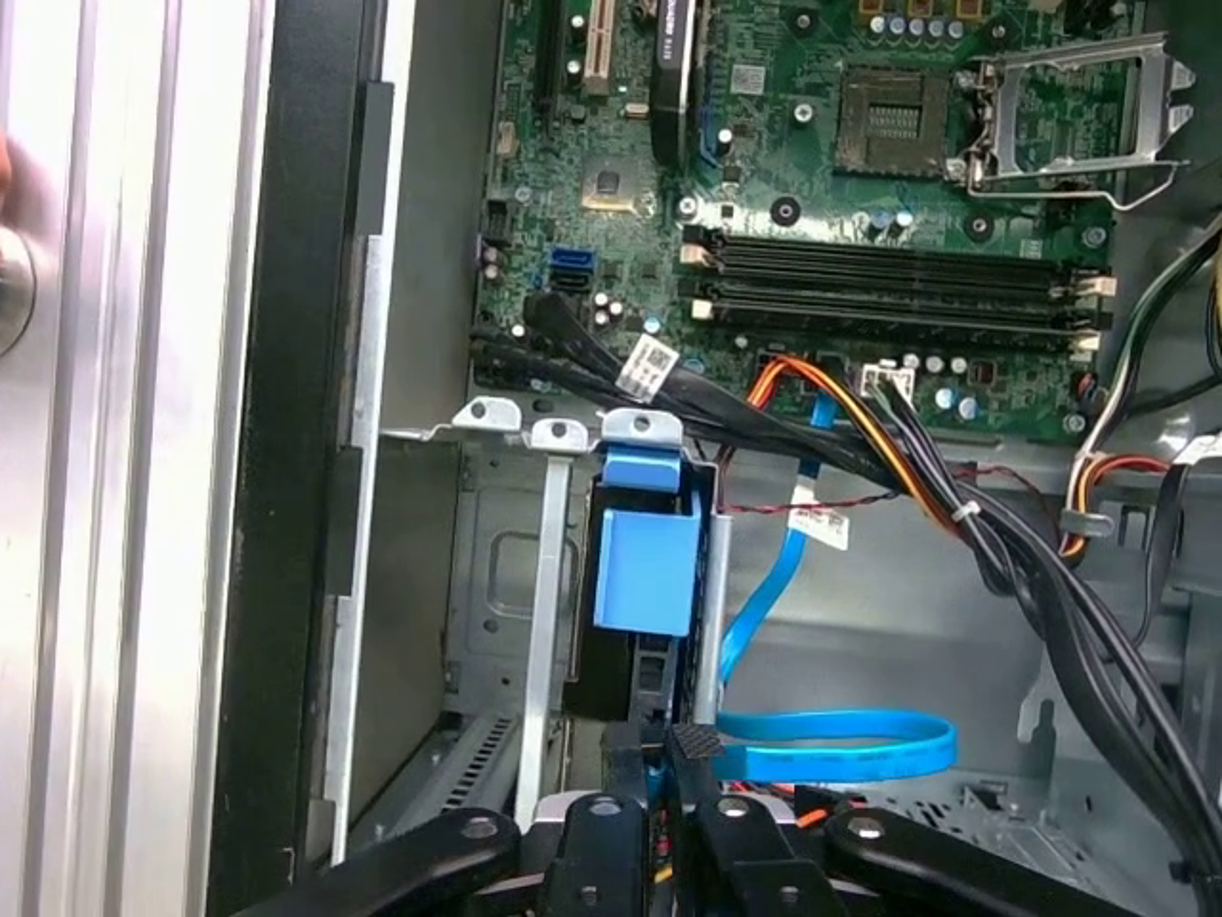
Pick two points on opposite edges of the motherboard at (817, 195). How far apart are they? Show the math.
True size ≈ 24.4 cm
Endpoints: (489, 163), (1112, 225)
Size in the image = sqrt((1112 - 489)^2 + (225 - 163)^2) = 626 px
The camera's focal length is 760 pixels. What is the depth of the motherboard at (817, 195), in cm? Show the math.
Distance from the camera = focal length * true size / size in the image = 760 * 24.4 / 626 = 29.6 cm
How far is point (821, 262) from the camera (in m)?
0.29
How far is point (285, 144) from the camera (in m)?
0.15
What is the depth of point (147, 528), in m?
0.34
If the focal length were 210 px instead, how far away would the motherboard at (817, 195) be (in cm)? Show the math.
Distance from the camera = focal length * true size / size in the image = 210 * 24.4 / 626 = 8.2 cm
